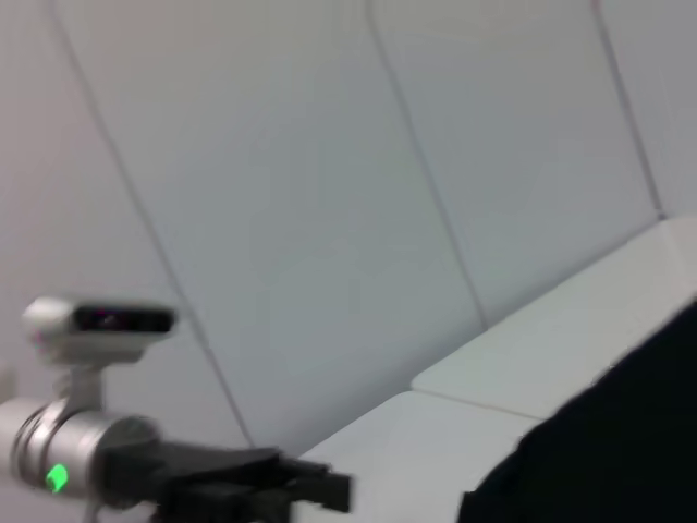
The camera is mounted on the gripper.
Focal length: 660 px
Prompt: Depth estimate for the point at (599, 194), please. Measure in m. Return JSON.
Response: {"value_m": 1.085}

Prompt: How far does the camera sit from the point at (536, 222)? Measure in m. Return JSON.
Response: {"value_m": 1.039}

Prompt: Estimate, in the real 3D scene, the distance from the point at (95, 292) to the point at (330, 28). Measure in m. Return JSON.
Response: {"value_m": 0.450}

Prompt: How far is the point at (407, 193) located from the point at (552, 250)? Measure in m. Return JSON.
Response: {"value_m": 0.276}

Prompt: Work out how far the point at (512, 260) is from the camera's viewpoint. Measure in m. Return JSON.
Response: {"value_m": 1.024}

